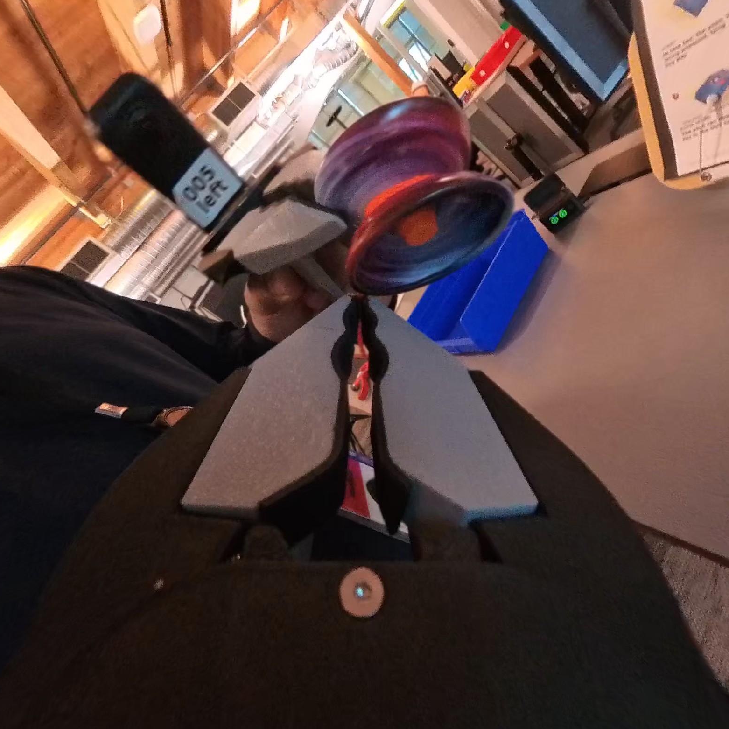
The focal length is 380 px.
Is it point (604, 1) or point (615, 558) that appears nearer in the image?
point (615, 558)

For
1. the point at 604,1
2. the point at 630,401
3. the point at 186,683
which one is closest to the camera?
the point at 186,683

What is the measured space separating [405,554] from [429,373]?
0.21 metres

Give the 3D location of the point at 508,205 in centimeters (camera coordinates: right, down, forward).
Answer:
(4.2, -4.7, 10.7)

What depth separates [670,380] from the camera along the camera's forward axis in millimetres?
423

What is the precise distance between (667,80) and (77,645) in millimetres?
727

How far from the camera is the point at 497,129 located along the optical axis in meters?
1.03

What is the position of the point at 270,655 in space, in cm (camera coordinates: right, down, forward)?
(-1.1, 3.4, 4.7)

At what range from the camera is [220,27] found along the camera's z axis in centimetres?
393.3

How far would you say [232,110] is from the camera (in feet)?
14.49

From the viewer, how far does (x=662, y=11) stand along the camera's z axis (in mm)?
438

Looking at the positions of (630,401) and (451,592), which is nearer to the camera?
(451,592)

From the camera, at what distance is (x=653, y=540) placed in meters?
1.03

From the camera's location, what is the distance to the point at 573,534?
0.06 metres

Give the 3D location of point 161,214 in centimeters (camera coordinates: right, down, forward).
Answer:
(-248.8, -186.5, 441.7)

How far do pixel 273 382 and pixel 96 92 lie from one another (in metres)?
4.95

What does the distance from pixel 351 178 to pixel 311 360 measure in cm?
5.5

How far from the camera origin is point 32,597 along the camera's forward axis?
181 millimetres

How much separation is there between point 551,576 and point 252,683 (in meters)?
0.04

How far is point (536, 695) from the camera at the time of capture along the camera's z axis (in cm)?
4.5

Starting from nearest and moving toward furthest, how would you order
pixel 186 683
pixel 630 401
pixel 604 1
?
pixel 186 683 < pixel 630 401 < pixel 604 1

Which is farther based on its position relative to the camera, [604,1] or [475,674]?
[604,1]

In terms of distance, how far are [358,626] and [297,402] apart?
1.81 inches
